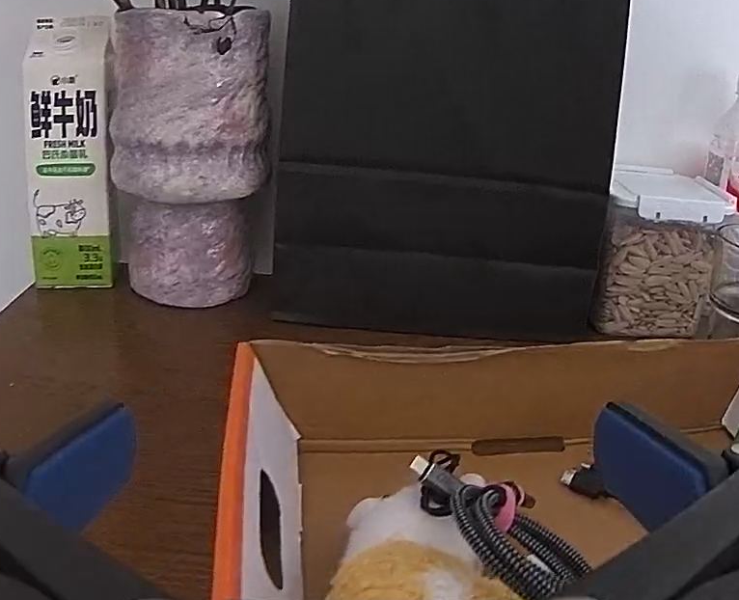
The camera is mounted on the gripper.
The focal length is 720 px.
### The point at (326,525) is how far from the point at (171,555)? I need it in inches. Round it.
about 3in

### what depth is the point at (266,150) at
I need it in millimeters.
about 576mm

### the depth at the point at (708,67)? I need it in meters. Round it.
about 0.59m

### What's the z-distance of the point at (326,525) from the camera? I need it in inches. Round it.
about 14in

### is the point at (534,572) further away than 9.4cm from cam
yes

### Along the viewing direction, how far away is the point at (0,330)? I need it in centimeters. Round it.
about 51cm

